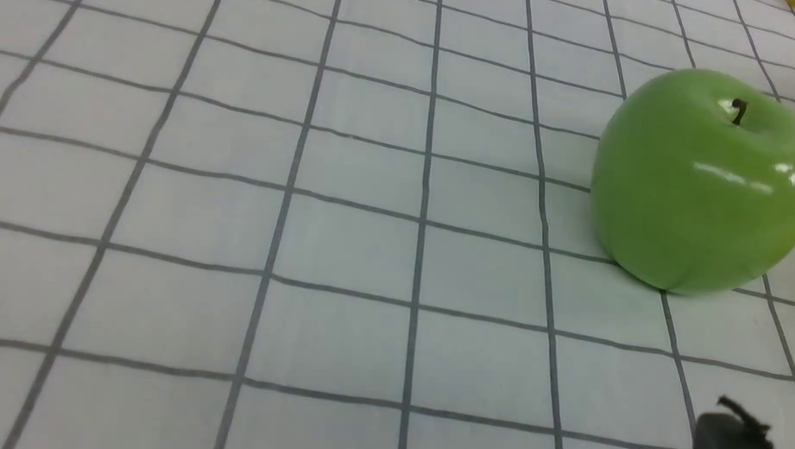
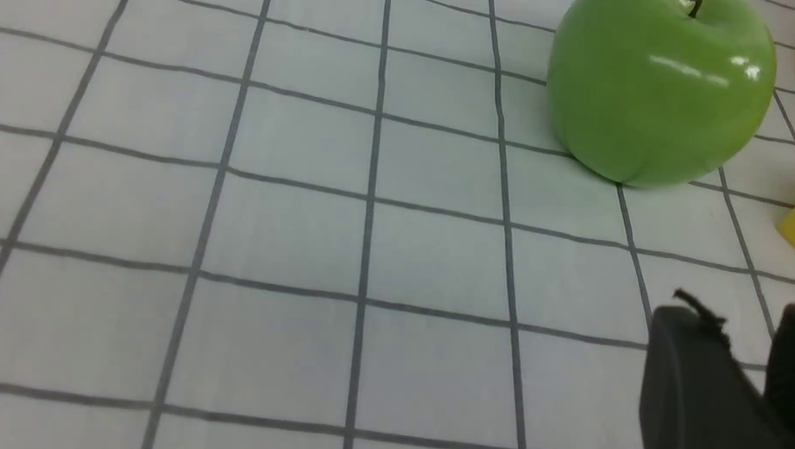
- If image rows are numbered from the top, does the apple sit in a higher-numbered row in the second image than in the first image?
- no
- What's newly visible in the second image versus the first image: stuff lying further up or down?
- down
